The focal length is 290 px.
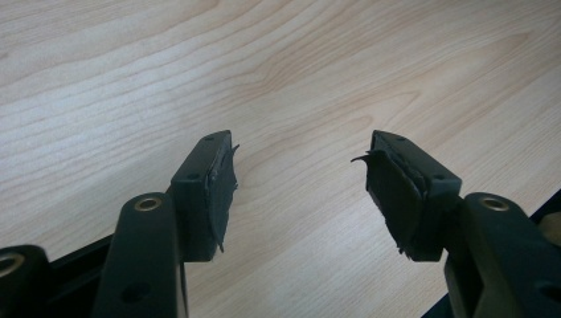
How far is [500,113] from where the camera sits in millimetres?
234

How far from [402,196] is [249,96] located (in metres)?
0.128

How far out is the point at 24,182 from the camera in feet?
0.487

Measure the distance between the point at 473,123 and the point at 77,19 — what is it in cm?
28.7

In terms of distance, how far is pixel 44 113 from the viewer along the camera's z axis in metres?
0.158

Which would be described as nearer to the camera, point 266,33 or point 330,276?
point 330,276

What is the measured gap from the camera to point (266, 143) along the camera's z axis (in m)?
0.183

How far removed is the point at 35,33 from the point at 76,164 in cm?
8.3

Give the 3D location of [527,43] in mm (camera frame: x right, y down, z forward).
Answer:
(226, -105, 259)

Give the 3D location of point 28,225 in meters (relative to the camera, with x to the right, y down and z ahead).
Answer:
(-0.128, 0.034, 0.145)

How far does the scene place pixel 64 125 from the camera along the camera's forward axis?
15.9 cm

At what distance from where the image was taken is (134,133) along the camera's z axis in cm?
16.7

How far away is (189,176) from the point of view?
8.0cm

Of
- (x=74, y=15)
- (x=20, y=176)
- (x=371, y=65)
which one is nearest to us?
(x=20, y=176)

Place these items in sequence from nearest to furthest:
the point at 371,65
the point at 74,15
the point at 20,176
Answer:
the point at 20,176, the point at 74,15, the point at 371,65

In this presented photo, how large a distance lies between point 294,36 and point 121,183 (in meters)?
0.149

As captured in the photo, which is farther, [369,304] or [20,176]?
[369,304]

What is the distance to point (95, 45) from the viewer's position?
172 millimetres

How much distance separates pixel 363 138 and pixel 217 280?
130 mm

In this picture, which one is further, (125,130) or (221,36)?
(221,36)

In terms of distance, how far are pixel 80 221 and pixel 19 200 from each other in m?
0.031

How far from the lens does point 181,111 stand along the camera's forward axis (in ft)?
0.576

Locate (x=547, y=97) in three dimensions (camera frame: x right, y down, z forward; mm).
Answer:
(235, -53, 249)
